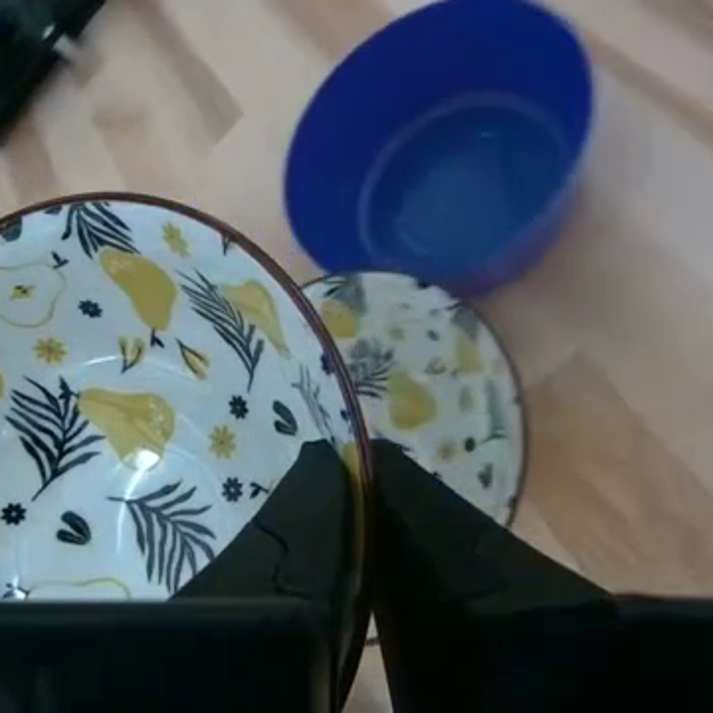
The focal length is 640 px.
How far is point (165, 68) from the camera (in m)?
0.430
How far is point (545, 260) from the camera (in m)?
0.248
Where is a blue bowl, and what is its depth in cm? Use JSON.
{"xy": [438, 145], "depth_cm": 28.7}
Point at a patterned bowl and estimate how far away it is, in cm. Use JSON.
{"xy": [96, 385], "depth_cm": 15.0}
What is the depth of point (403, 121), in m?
0.290
